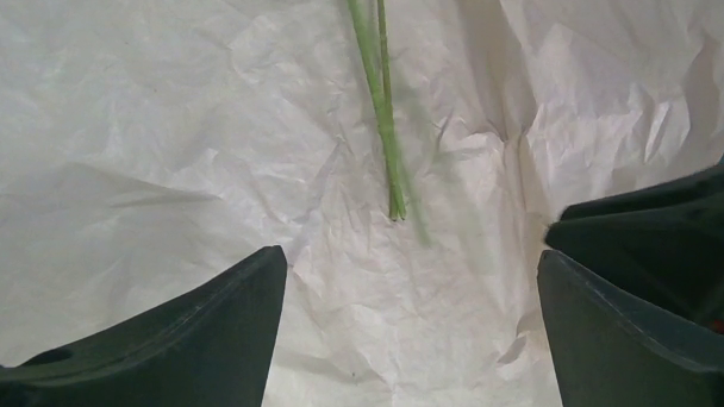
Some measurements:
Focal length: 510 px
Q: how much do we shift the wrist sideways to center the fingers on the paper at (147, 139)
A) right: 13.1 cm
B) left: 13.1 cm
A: B
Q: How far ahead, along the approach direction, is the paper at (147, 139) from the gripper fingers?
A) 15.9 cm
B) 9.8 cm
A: B
